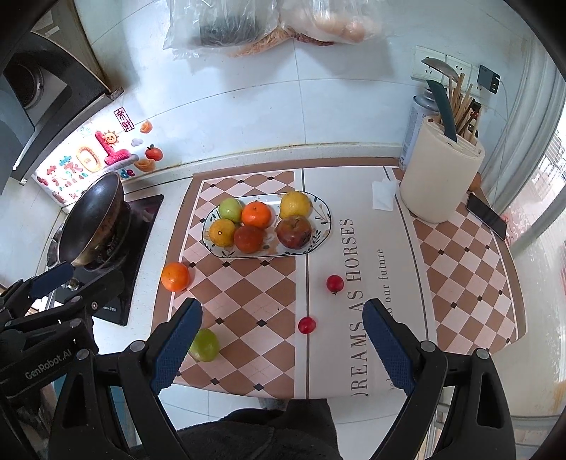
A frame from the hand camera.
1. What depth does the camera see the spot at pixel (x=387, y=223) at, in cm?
44.5 cm
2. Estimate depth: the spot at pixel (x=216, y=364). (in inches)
13.7 in
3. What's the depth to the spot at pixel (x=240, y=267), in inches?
17.5 in
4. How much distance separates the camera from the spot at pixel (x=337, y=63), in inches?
13.4 in
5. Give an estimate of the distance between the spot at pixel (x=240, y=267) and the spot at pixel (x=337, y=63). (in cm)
49.0 cm
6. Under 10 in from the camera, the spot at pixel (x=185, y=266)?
No
